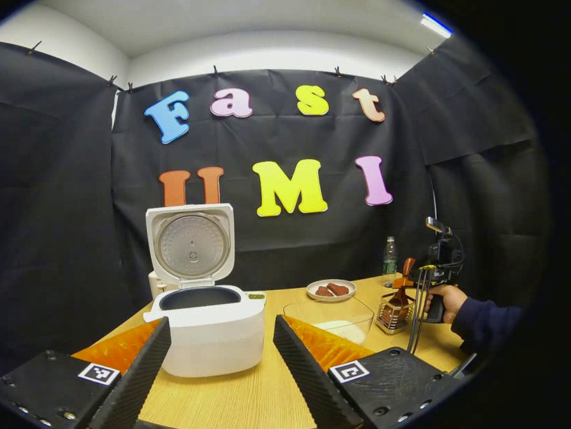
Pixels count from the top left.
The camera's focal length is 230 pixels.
1. For the log: distance between the spot at pixel (123, 193) and the spot at pixel (190, 303), in inches? Leave out the unit.
30.8
2. How far does the spot at pixel (190, 303) lie from the point of view of this shot, in inches? Leave out the unit.
19.7
3. What distance is the spot at pixel (64, 304) from the camera at, in inches? Leave out the unit.
18.1
4. What's the z-distance of the spot at pixel (324, 269) from the camera, in inches? Leave out the unit.
41.9
5. How long would a straight line from the spot at pixel (272, 166) to the spot at pixel (327, 182) be, in inches? Leave out the unit.
11.7
6. What's the distance between the spot at pixel (64, 304) and the spot at pixel (324, 269), in inches? Leave out the unit.
48.0
7. Compute the depth of the spot at pixel (272, 166) in camera coordinates. Give it in inches. Leave out the unit.
42.7
